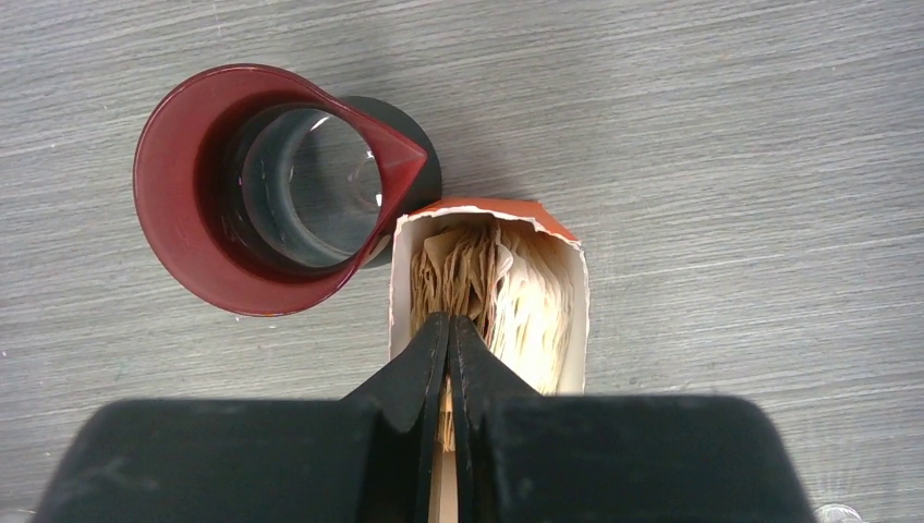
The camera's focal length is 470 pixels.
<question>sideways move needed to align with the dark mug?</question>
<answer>From here, 9.1 cm left.</answer>
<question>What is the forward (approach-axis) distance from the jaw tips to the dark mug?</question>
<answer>About 12.4 cm.</answer>
